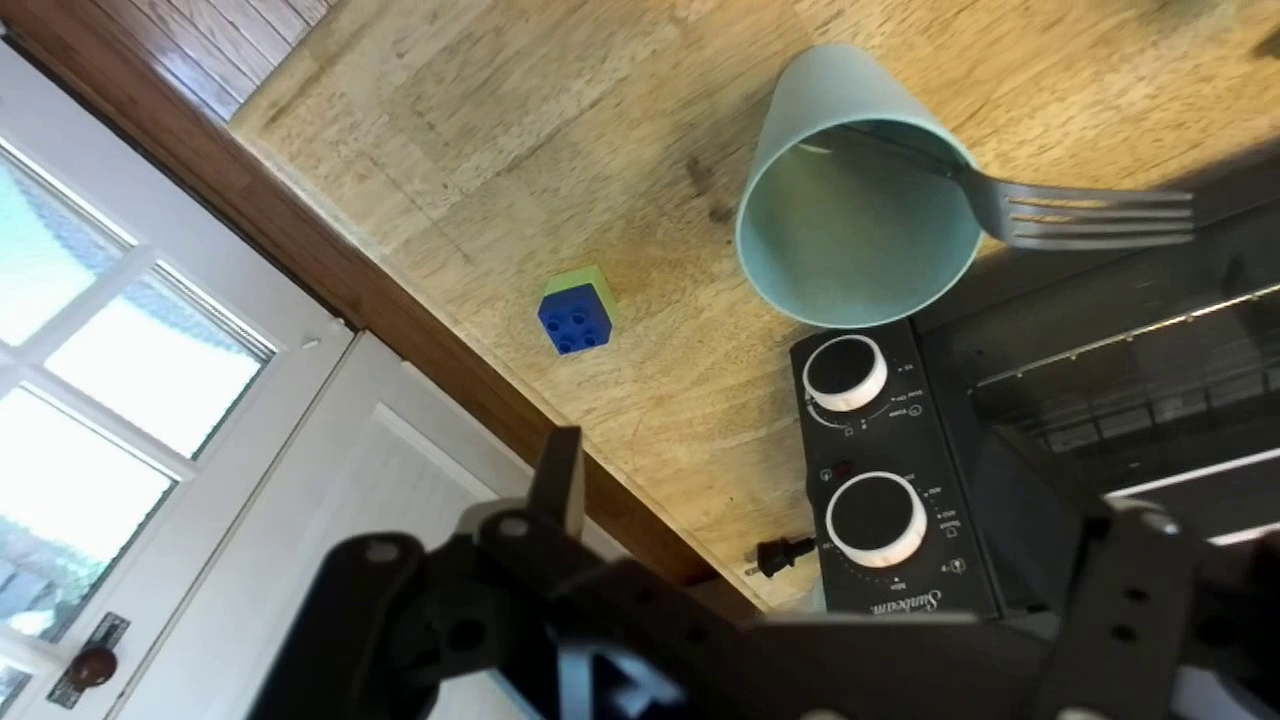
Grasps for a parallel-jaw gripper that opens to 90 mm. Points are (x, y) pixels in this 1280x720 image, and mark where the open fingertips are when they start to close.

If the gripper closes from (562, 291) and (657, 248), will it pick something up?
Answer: No

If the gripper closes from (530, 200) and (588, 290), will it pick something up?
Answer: No

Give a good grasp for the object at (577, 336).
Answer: [[520, 301], [642, 303]]

